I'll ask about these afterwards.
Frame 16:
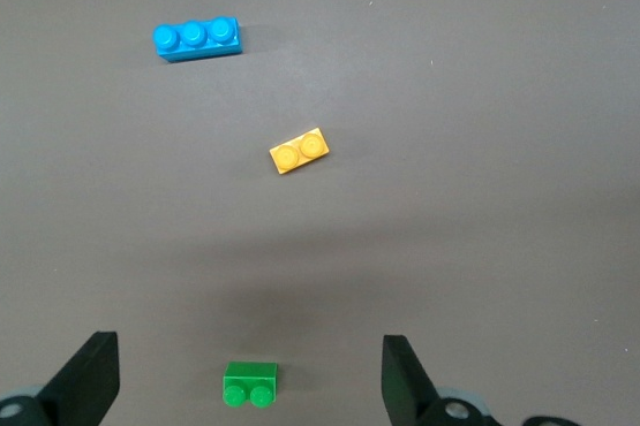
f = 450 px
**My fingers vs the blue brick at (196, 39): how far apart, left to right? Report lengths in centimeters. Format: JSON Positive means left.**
{"left_cm": 8.4}

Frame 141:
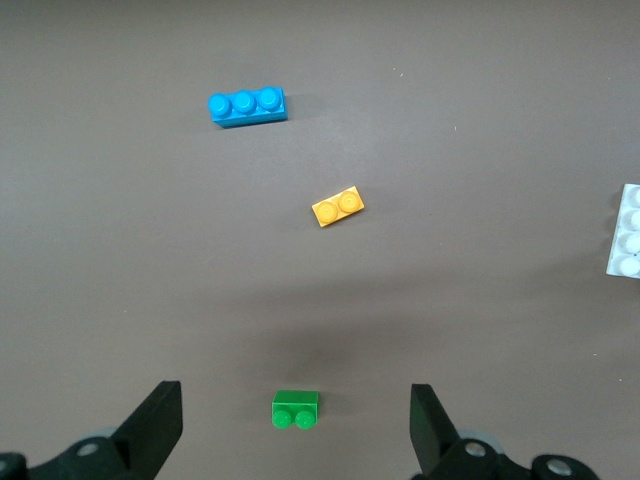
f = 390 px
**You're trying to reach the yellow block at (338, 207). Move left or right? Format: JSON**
{"result": "right"}

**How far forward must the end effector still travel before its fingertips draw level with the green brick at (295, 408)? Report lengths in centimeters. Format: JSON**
{"result_cm": 34.8}

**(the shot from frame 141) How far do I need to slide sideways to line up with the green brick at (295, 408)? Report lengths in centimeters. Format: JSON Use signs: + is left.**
{"left_cm": 2.8}

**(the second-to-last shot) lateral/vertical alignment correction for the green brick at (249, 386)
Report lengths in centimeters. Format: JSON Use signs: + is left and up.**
{"left_cm": 2.8, "up_cm": -21.7}

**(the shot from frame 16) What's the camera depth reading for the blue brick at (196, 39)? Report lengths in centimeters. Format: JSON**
{"result_cm": 49.4}

